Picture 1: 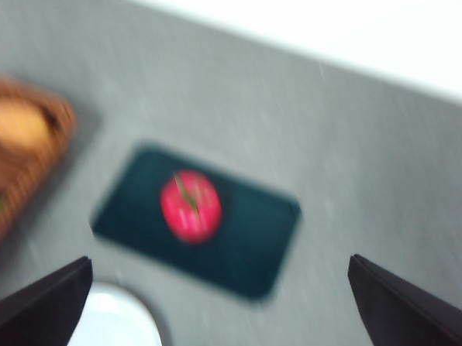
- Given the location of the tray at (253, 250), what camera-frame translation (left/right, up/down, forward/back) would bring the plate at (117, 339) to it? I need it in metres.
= 0.171 right, 0.099 up, 0.049 forward
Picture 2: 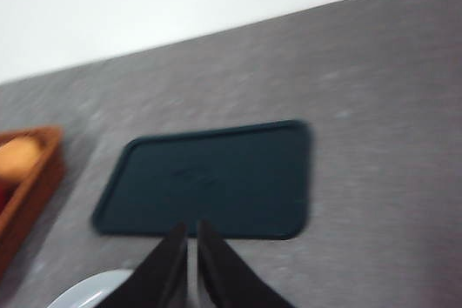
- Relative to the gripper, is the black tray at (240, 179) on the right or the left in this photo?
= right
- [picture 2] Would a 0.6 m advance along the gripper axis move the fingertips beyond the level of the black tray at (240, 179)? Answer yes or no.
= Yes.
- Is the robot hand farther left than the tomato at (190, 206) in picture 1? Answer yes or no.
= No.
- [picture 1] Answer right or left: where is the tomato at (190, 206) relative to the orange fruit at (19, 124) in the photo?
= right
